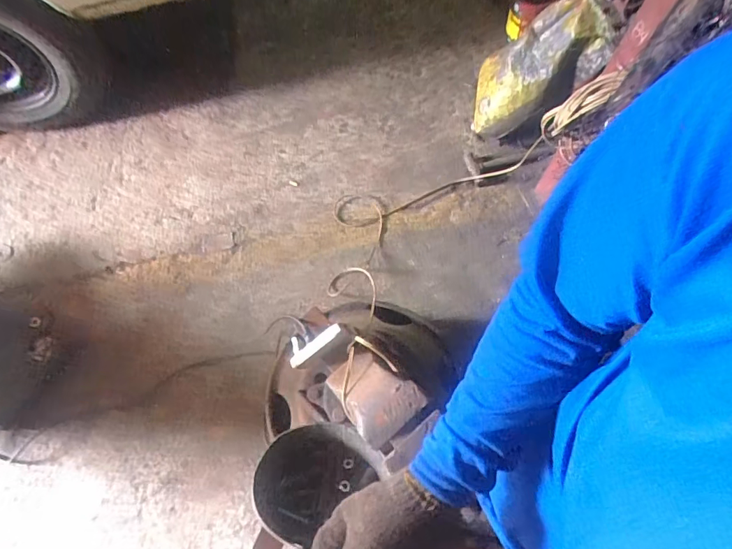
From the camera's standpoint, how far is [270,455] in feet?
3.185

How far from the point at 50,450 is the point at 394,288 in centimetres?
110.9

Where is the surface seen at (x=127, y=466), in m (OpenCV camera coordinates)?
(-0.682, 0.551, 1.393)

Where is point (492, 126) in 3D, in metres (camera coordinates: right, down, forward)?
(0.468, -0.548, 1.707)

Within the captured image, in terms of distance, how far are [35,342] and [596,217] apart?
1.677 metres

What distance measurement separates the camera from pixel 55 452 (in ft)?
4.617

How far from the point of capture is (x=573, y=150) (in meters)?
1.237

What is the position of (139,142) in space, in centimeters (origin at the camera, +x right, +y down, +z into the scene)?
(-85.5, -50.0, 183.5)

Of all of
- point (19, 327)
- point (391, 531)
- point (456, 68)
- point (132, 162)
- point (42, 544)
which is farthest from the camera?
point (456, 68)

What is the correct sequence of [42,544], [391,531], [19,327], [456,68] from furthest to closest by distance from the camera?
[456,68], [19,327], [42,544], [391,531]

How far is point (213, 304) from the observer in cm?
154.2

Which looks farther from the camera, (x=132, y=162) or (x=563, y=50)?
(x=132, y=162)

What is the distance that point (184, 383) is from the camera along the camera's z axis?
147.6 centimetres

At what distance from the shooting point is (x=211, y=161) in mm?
1793

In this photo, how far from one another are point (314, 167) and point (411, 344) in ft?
2.740

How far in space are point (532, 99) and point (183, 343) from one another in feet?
4.708

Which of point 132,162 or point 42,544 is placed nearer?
point 42,544

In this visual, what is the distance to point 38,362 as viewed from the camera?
148.3 centimetres

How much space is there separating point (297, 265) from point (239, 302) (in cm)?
21.7

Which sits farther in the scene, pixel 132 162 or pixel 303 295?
pixel 132 162

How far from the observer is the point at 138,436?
4.681ft

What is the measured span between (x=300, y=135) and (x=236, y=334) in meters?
0.825

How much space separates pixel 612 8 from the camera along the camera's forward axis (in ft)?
4.378
